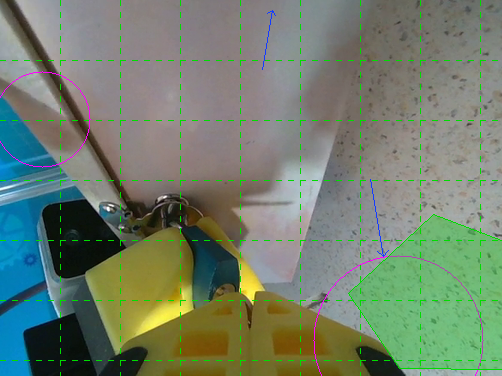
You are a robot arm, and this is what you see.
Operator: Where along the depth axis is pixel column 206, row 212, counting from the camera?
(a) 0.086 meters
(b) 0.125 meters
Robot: (b)
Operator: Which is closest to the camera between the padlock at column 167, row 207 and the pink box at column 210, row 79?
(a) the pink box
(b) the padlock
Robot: (a)
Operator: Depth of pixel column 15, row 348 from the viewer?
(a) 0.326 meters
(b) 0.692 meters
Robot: (b)
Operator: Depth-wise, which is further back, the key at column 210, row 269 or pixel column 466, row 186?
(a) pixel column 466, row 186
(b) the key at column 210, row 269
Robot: (a)
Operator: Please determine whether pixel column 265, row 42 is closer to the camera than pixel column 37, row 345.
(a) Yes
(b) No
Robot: (a)
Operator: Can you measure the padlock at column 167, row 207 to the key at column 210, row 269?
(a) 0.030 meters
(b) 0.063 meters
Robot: (a)
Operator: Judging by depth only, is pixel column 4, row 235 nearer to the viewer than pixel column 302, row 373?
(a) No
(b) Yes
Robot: (a)
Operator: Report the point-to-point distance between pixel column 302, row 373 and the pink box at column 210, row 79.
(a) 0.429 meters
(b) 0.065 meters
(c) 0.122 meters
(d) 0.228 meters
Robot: (b)
